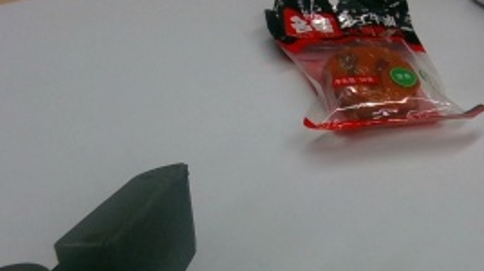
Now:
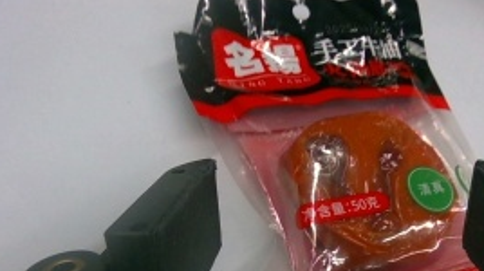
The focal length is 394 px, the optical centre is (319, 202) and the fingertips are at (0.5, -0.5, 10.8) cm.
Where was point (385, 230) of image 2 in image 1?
[377, 91]
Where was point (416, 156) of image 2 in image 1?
[396, 63]
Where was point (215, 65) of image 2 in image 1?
[285, 27]
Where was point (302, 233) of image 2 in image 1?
[333, 91]
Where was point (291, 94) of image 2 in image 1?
[328, 40]
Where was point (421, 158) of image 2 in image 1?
[399, 64]
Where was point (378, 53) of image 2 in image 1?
[381, 22]
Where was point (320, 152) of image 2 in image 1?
[344, 60]
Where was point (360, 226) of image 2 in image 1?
[363, 88]
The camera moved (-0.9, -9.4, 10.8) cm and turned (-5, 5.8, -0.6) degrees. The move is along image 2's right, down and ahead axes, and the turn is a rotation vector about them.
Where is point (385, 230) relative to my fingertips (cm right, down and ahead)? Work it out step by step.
Match in image 1: (377, 91)
Lens distortion: small
With the camera's turn undone = (377, 91) rotated by (5, -5.8, 0.6) degrees = (339, 55)
Shift in y = 55 - 230 = -175 px
Pixels from centre = 55 - 202 = -147 px
Depth = (focal length * move down - pixels from centre * move ahead) / shift = (394 * (-9.4) - (-147) * 10.8) / (-175) = (-3703.6 - (-1587.6)) / (-175) = -2116 / (-175) = 12.1 cm
Right of the camera = (x - centre x) * depth / focal length = (385 - 319) * 12.1 / 394 = 2.0 cm
Down from the camera = (y - centre y) * depth / focal length = (230 - 202) * 12.1 / 394 = 0.9 cm
Offset = (right, down, depth) - fingertips = (2.0, 0.9, 12.1) - (0.5, -0.5, 10.8) = (1.5, 1.4, 1.3) cm
Between the fingers? maybe
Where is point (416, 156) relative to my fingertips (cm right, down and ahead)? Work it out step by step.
Match in image 1: (396, 63)
Lens distortion: small
With the camera's turn undone = (396, 63) rotated by (5, -5.8, 0.6) degrees = (359, 26)
Shift in y = 26 - 156 = -130 px
Pixels from centre = 26 - 202 = -176 px
Depth = (focal length * move down - pixels from centre * move ahead) / shift = (394 * (-9.4) - (-176) * 10.8) / (-130) = (-3703.6 - (-1900.8)) / (-130) = -1802.8 / (-130) = 13.9 cm
Right of the camera = (x - centre x) * depth / focal length = (416 - 319) * 13.9 / 394 = 3.4 cm
Down from the camera = (y - centre y) * depth / focal length = (156 - 202) * 13.9 / 394 = -1.6 cm
Offset = (right, down, depth) - fingertips = (3.4, -1.6, 13.9) - (0.5, -0.5, 10.8) = (2.9, -1.1, 3.1) cm
Between the fingers? no
